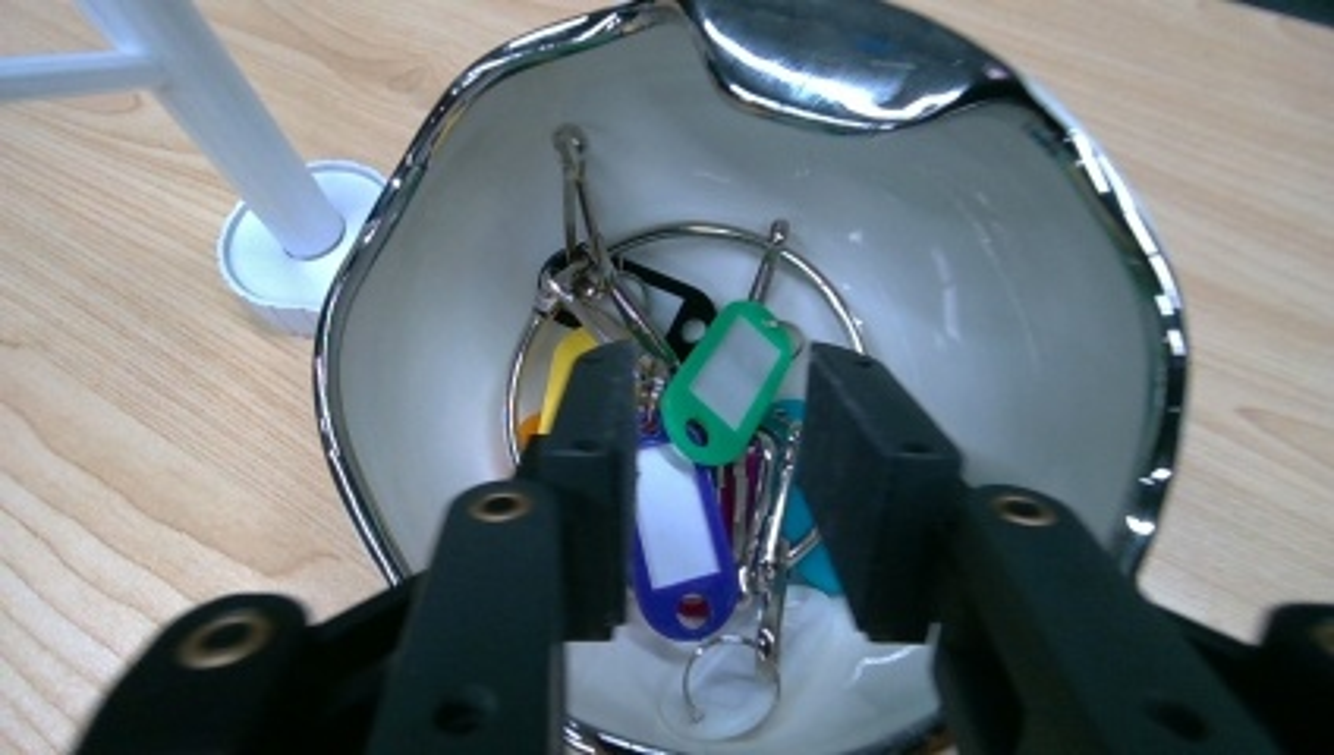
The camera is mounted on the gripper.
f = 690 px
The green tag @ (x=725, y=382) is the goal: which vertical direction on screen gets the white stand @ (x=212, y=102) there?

Down

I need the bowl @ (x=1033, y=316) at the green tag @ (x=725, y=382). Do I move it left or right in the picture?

Left

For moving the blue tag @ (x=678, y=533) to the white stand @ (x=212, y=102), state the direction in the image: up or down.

Up

